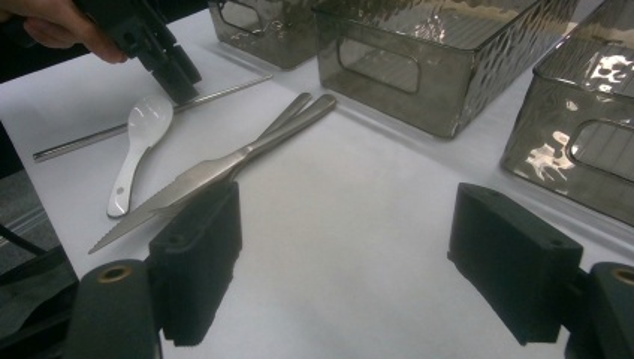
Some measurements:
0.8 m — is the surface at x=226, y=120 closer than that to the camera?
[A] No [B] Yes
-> B
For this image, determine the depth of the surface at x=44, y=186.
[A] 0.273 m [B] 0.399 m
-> A
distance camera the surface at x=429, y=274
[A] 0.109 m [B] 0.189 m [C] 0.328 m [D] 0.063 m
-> B
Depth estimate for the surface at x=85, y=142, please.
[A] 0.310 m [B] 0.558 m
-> A
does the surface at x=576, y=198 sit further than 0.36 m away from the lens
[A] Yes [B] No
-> B
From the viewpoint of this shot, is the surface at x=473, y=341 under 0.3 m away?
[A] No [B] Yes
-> B
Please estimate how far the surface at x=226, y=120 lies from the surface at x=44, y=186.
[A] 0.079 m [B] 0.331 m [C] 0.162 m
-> C
